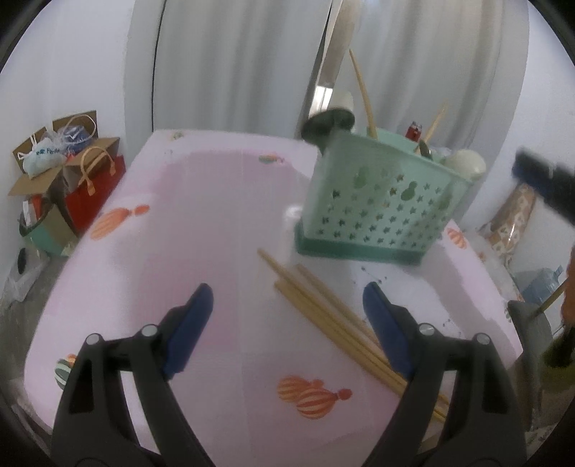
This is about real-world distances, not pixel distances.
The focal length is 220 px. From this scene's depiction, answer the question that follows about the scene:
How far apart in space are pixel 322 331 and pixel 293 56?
1152 mm

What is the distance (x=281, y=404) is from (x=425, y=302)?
22.3 cm

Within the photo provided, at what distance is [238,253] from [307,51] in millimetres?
1090

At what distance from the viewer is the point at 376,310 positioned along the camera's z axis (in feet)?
0.323

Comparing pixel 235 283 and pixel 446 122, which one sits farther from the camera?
pixel 446 122

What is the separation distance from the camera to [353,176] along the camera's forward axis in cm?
18.6

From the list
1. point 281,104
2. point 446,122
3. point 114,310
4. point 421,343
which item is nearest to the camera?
point 421,343

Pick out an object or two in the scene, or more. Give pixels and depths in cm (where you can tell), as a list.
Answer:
- pink table (201, 230): 25.0 cm
- green perforated utensil basket (381, 205): 20.8 cm
- red bag (95, 201)
- dark ladle (329, 124): 16.1 cm

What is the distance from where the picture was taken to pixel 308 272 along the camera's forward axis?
0.238 m

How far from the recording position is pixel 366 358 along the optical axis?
0.572ft

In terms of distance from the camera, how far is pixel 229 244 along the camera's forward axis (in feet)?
0.807

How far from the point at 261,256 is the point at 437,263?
29.3 centimetres

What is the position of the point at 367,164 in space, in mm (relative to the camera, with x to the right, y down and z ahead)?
(68, -56, 177)

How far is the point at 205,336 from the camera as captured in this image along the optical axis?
16.4 cm

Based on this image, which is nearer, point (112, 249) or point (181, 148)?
point (112, 249)

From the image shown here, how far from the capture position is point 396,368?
0.215 ft

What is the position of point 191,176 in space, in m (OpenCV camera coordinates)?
(-0.156, -0.085, 0.323)

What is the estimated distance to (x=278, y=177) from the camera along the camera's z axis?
0.372 m
